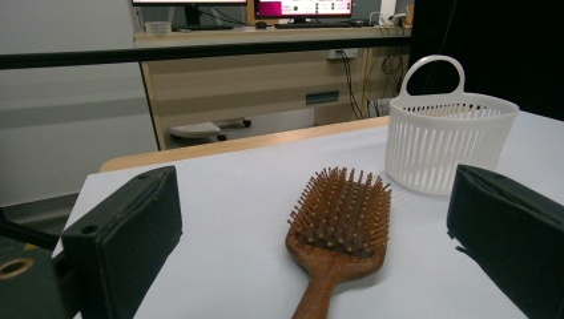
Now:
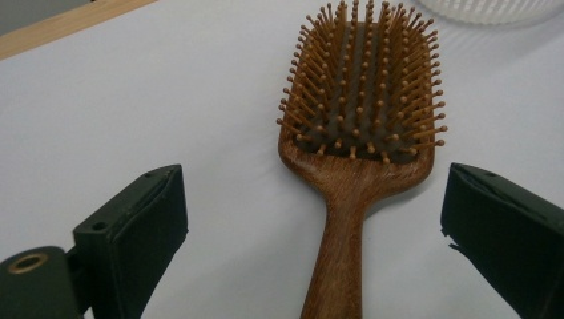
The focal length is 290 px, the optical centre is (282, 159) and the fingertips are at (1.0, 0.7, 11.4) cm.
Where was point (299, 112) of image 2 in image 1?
[302, 219]
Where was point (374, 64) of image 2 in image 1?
[348, 198]
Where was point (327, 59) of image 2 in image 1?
[323, 194]
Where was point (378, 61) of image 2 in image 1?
[350, 196]
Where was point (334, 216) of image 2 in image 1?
[314, 280]
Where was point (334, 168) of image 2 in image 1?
[318, 254]
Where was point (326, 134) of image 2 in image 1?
[316, 233]
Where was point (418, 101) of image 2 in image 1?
[375, 223]
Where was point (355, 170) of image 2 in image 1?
[331, 257]
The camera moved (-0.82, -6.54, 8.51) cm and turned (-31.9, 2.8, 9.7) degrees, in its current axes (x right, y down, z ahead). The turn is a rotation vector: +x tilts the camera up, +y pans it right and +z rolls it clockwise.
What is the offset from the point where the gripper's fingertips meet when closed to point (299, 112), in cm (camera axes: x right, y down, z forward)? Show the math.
Same point in image 1: (302, 219)
Lens distortion: small
Corrected for the turn = (302, 219) rotated by (31.9, -2.8, -9.7) degrees = (284, 50)
Disparity in y = 50 - 112 = -62 px
Pixels from centre = 50 - 159 = -109 px
Depth = (focal length * move down - pixels from centre * move ahead) / disparity = (290 * (-6.54) - (-109) * 8.51) / (-62) = (-1896.6 - (-927.59)) / (-62) = -969.01 / (-62) = 15.6 cm
Right of the camera = (x - centre x) * depth / focal length = (299 - 282) * 15.6 / 290 = 0.9 cm
Down from the camera = (y - centre y) * depth / focal length = (112 - 159) * 15.6 / 290 = -2.5 cm
From the fingertips = (right, down, depth) - fingertips = (0.9, -2.5, 15.6) - (1.0, 0.7, 11.4) = (-0.1, -3.2, 4.2) cm
Between the fingers? no
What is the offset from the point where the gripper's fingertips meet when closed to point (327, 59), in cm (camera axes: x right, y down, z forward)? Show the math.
Same point in image 1: (323, 194)
Lens distortion: small
Corrected for the turn = (323, 194) rotated by (31.9, -2.8, -9.7) degrees = (303, 17)
Disparity in y = 17 - 59 = -42 px
Pixels from centre = 17 - 159 = -142 px
Depth = (focal length * move down - pixels from centre * move ahead) / disparity = (290 * (-6.54) - (-142) * 8.51) / (-42) = (-1896.6 - (-1208.42)) / (-42) = -688.18 / (-42) = 16.4 cm
Right of the camera = (x - centre x) * depth / focal length = (327 - 282) * 16.4 / 290 = 2.5 cm
Down from the camera = (y - centre y) * depth / focal length = (59 - 159) * 16.4 / 290 = -5.7 cm
From the fingertips = (right, down, depth) - fingertips = (2.5, -5.7, 16.4) - (1.0, 0.7, 11.4) = (1.5, -6.4, 5.0) cm
Between the fingers? no
